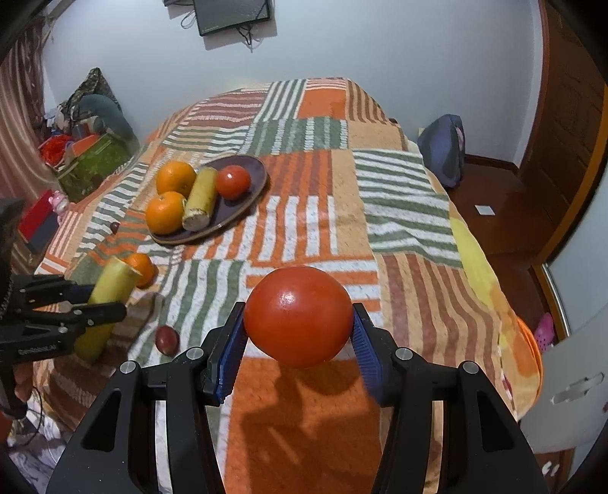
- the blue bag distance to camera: 104.7 cm
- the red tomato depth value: 9.0 cm
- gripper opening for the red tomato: 4.7 cm
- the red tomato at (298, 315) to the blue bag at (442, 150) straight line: 139.2 cm
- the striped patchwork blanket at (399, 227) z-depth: 24.0 cm
